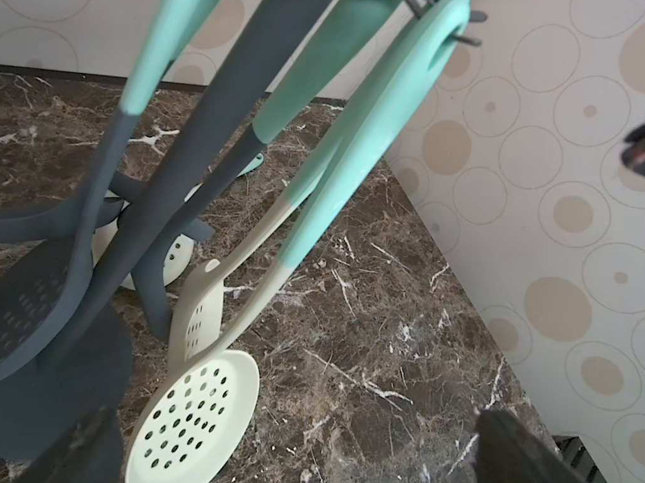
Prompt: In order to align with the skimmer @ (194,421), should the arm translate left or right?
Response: left

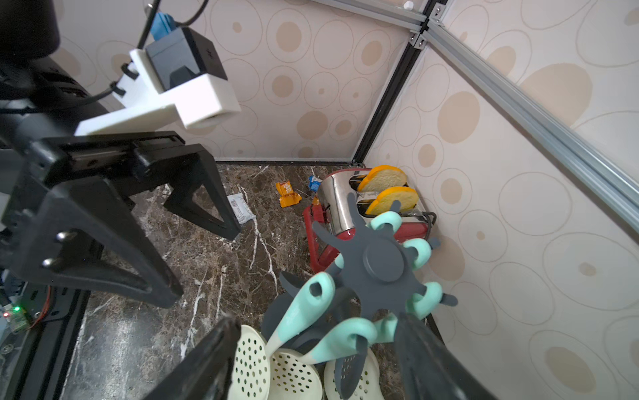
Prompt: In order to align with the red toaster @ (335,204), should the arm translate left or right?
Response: right

